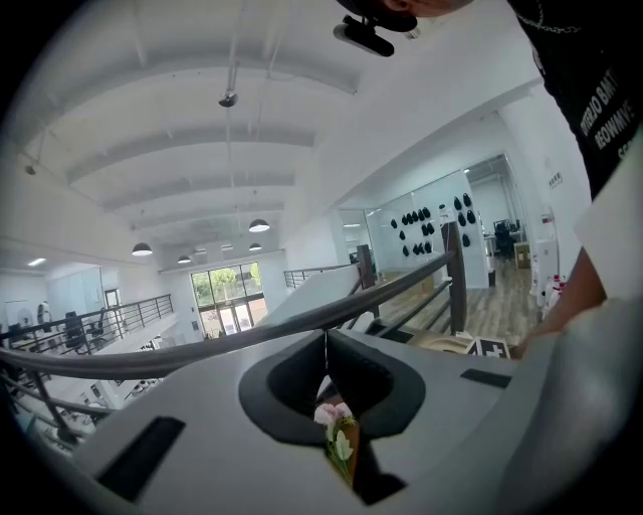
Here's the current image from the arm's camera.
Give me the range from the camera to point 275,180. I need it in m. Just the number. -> 3.9
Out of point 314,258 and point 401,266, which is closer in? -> point 401,266
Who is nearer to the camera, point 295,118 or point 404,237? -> point 295,118
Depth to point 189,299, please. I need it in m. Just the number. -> 5.7
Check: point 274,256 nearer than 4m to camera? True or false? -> False.
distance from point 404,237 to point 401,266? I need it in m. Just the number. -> 0.7
